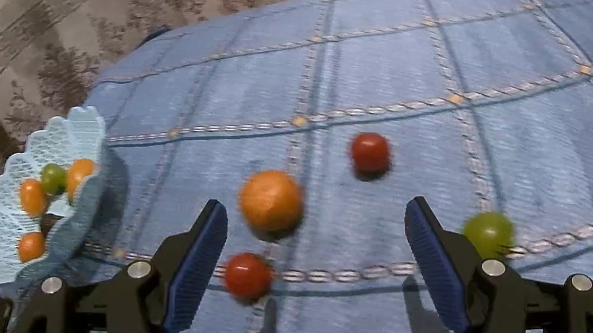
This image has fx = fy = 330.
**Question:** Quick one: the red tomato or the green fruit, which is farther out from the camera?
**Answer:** The red tomato.

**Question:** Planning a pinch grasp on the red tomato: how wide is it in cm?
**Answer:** 2.5 cm.

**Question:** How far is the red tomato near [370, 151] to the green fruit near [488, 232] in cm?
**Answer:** 8.8 cm.

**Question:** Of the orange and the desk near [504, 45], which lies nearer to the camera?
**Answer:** The orange.

